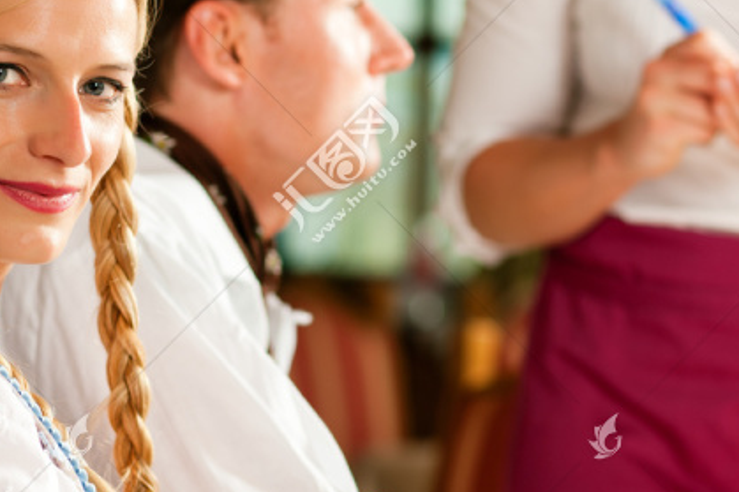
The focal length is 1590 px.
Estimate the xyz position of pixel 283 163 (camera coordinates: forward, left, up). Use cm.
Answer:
(121, 7, 6)

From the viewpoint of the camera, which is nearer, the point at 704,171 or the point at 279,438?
the point at 279,438

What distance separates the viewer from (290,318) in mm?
1254

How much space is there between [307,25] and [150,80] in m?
0.12

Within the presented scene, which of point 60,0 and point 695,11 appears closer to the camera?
point 60,0

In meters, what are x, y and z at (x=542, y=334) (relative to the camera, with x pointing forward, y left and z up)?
(1.65, -0.18, -0.09)

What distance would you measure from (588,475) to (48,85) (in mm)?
847

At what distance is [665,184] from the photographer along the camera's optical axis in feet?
5.24

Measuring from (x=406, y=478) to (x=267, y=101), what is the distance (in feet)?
8.25

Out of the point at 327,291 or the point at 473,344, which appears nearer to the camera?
the point at 473,344

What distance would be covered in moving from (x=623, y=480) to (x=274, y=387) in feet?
2.07

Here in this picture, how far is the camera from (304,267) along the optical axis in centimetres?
659

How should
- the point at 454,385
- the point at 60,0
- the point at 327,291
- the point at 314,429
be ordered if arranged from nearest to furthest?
1. the point at 60,0
2. the point at 314,429
3. the point at 454,385
4. the point at 327,291

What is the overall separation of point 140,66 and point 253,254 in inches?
6.4

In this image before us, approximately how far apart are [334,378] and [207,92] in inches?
122

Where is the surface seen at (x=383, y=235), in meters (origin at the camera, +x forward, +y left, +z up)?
(6.53, -0.06, 0.04)

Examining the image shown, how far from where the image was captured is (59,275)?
3.43 feet

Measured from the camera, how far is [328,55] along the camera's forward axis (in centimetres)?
120

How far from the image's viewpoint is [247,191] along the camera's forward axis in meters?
1.23

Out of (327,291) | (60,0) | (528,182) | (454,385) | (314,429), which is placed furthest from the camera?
(327,291)

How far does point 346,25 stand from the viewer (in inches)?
47.8

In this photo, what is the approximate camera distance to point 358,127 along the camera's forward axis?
1226mm

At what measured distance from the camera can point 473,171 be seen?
161cm
